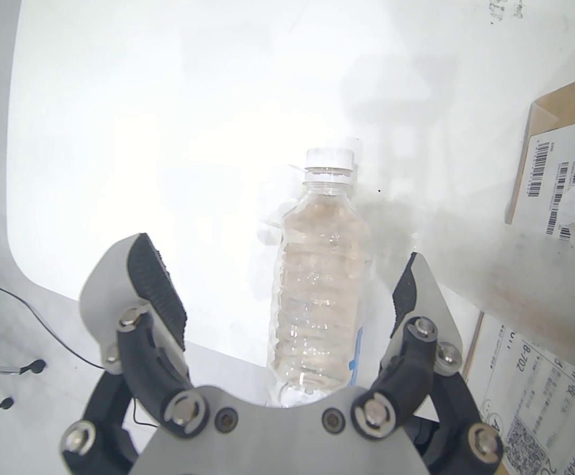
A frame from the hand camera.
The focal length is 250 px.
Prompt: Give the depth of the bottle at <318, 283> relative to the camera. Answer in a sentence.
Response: The depth is 15.2cm.

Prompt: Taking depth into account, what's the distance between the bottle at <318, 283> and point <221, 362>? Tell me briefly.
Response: Around 92.9cm.

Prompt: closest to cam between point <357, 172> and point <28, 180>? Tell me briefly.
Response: Closer: point <357, 172>

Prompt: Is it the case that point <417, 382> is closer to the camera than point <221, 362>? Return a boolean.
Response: true

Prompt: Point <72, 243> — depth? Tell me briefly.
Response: 24.0cm, roughly.

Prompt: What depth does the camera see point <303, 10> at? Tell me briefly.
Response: Roughly 17.3cm from the viewpoint.

